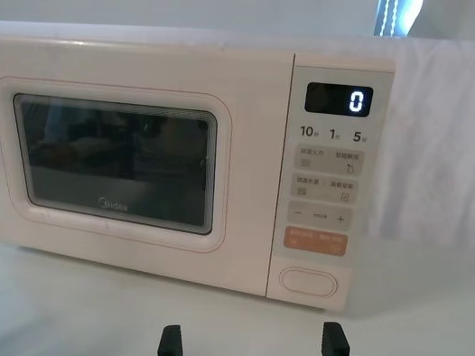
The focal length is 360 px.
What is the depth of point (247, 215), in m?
0.348
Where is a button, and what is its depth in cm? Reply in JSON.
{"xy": [302, 281], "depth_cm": 35.9}
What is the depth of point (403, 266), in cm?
49.4
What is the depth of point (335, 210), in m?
0.324
